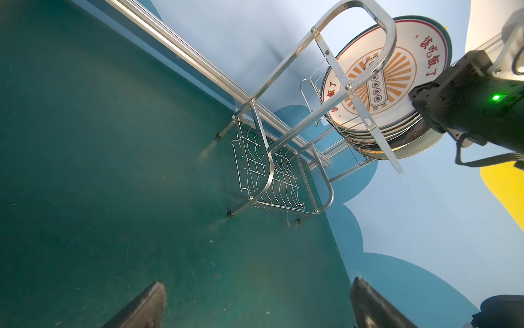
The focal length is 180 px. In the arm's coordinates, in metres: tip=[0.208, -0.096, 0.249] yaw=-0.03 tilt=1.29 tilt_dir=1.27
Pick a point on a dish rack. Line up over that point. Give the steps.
Dish rack: at (271, 166)
Going straight down, the gripper lands at: (121, 326)
Error right in the picture ≈ 0.124 m
Error up in the picture ≈ 0.228 m
Picture right, in the arm's axes = (cos(yaw), sin(yaw)) = (cos(-0.03), sin(-0.03)) = (1.000, -0.030)
Picture up, in the arm's axes = (-sin(yaw), cos(yaw)) = (0.030, 1.000)
Move = error right · picture right + error up · picture up = 0.124 · (1.000, -0.030) + 0.228 · (0.030, 1.000) = (0.131, 0.224) m
New position = tip + move = (0.208, -0.096) + (0.131, 0.224) = (0.339, 0.128) m
Length of the move = √(0.131² + 0.224²) = 0.259 m
Lined up to begin with (within 0.02 m)? 0.259 ≥ 0.02, so no
